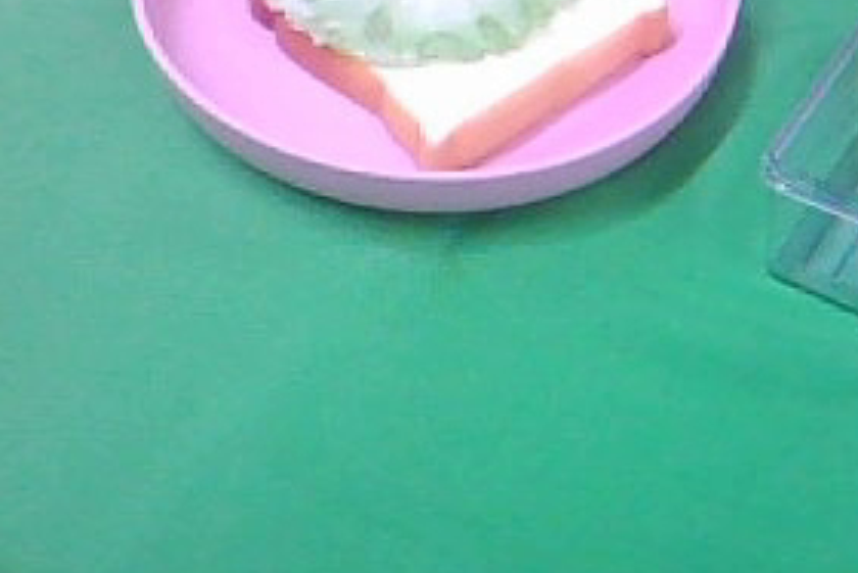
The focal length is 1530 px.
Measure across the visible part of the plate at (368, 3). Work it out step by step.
Real span: about 20.1 cm
Opposite edges: (133, 3), (740, 3)
Span in the image = 740 - 133 = 607 px
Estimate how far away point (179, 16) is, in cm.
52.2
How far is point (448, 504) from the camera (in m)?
0.415
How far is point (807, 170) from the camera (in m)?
0.476
